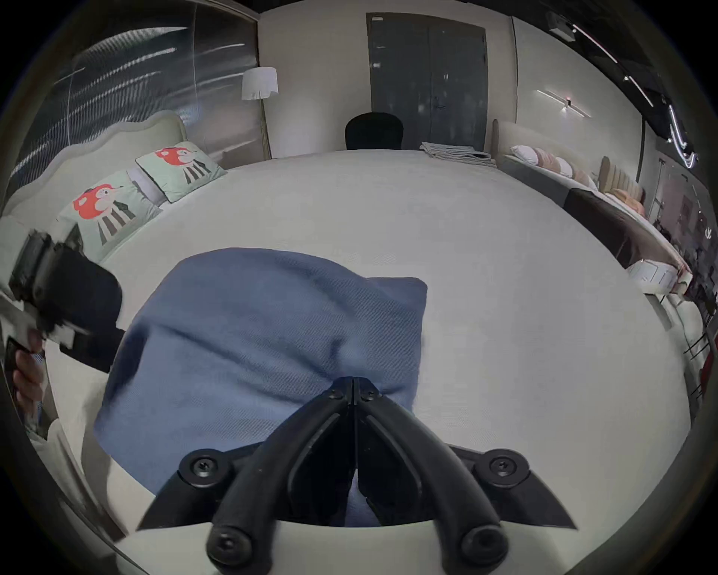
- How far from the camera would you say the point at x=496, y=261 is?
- Approximately 0.211 m
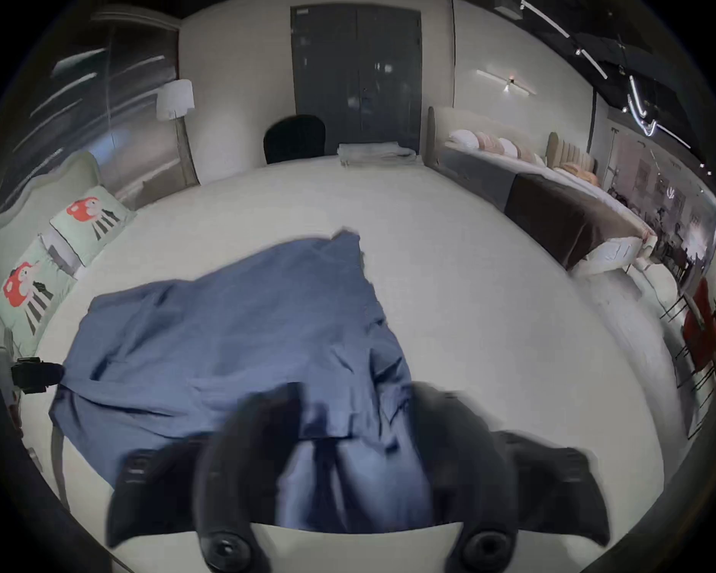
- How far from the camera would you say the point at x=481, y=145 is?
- Approximately 1.731 m
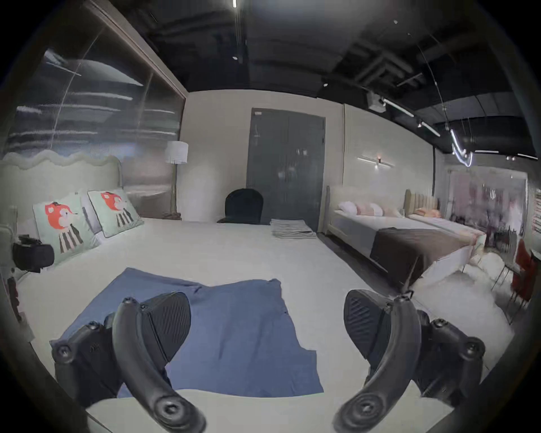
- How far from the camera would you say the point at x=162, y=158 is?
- Approximately 2.088 m
